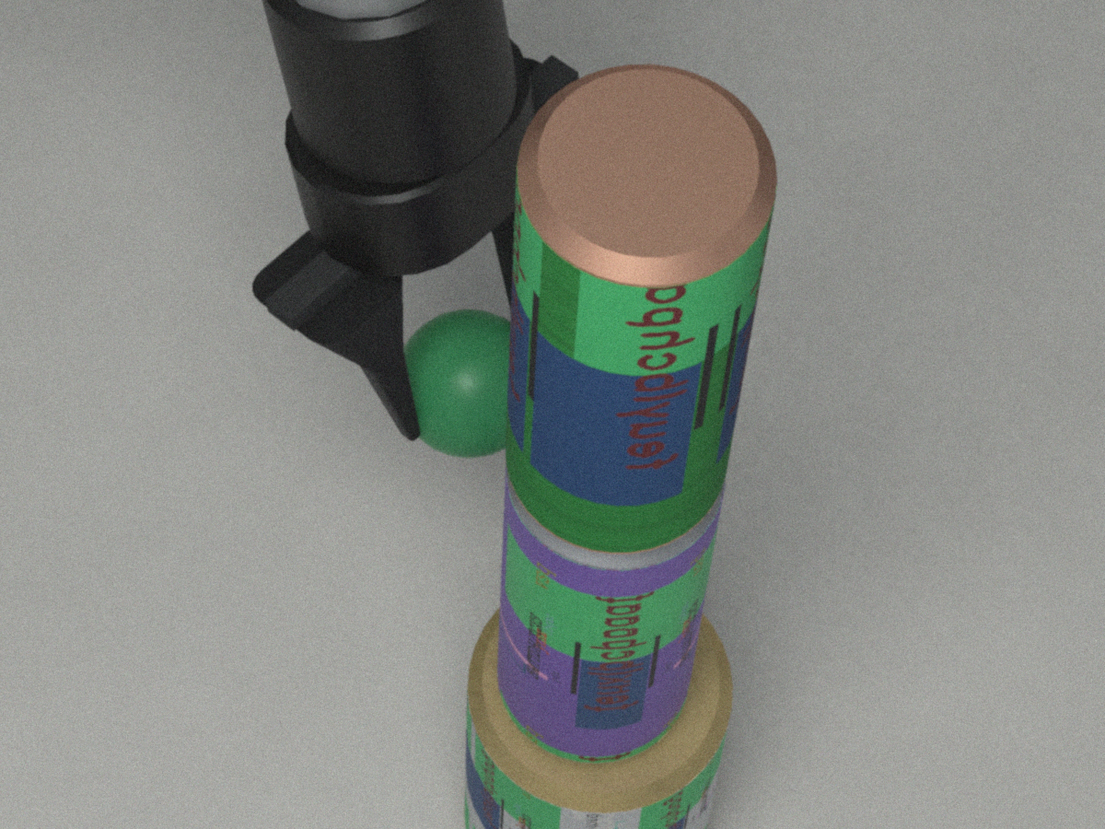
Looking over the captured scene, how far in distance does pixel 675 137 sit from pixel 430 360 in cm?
25.9

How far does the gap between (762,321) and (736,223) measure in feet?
1.398

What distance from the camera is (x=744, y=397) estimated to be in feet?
3.434

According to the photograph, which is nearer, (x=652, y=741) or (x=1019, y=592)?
(x=652, y=741)

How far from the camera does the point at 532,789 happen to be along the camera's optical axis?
34.13 inches

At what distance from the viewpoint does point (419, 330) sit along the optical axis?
90.5cm

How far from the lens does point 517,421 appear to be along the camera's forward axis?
71.9 centimetres

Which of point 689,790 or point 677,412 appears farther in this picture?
point 689,790

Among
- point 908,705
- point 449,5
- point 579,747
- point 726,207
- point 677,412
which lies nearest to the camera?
point 726,207

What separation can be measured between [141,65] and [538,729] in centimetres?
34.9

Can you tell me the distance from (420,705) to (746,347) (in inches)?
13.03

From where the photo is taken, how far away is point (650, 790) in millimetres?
866

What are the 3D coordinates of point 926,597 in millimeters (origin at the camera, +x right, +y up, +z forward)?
(120, -59, 1015)

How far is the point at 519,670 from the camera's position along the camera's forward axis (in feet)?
2.730

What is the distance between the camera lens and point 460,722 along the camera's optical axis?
0.990 meters

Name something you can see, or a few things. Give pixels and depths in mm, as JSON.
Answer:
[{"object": "can", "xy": [633, 302], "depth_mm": 639}]

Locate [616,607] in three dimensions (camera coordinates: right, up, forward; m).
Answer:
(0.016, -0.047, 0.771)

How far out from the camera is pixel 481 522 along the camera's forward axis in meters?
1.022
